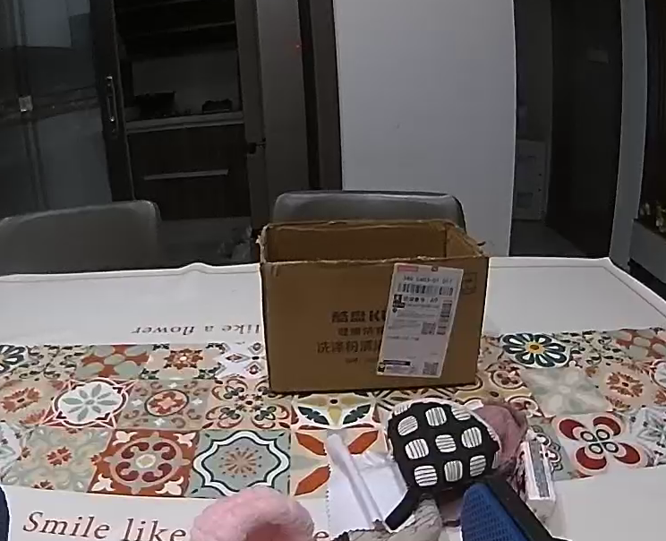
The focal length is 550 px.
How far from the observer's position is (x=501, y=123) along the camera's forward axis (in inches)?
67.79

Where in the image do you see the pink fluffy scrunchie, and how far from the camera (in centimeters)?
(252, 540), 34.1 centimeters

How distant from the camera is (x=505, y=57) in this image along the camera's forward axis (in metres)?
1.649

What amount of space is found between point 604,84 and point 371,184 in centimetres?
208.2

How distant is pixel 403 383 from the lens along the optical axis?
59.4cm

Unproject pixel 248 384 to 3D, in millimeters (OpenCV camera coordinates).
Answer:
(-95, 129, 609)

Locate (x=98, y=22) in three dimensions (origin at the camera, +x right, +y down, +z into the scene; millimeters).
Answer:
(-754, -864, 1614)

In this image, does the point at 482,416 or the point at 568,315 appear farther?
the point at 568,315

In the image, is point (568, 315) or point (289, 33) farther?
point (289, 33)

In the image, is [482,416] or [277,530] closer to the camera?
[277,530]

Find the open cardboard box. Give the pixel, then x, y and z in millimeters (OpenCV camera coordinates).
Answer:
(331,325), at (-1, 56, 561)

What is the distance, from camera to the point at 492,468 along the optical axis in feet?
1.386

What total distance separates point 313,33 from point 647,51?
1905 millimetres

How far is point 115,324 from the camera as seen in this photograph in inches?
29.78

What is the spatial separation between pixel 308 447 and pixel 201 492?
113 millimetres

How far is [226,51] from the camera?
144.36 inches

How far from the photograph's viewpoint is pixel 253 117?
76.22 inches

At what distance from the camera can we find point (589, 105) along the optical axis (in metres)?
3.126

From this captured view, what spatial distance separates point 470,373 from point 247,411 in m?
0.250
